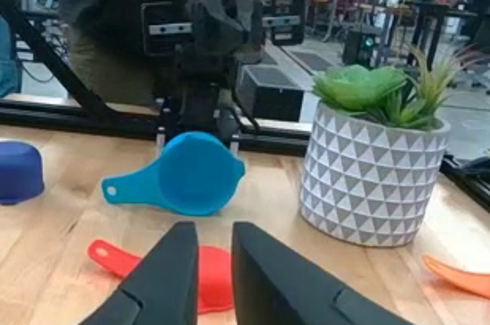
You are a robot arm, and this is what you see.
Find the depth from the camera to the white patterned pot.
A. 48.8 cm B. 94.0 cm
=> A
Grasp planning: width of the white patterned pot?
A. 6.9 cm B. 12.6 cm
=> B
